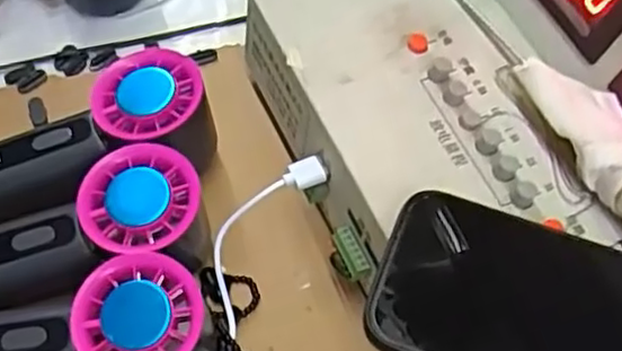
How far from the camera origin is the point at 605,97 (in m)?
0.35

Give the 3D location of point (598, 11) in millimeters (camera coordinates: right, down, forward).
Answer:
(127, -72, 357)

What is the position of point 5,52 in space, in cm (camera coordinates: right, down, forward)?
(-18.8, -7.5, 43.2)

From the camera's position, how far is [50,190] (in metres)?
0.35

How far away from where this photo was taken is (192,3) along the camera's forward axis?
0.47m

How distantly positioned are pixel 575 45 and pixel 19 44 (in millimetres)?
308

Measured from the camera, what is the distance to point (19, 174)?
352 millimetres

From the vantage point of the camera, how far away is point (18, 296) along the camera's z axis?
1.048 ft

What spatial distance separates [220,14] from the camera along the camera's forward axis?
474 millimetres

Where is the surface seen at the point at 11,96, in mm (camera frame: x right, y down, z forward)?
(-177, -47, 416)

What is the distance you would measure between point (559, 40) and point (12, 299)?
285 mm

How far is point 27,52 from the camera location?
431mm

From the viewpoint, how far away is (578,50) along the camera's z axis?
14.28 inches

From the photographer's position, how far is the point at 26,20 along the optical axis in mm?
448
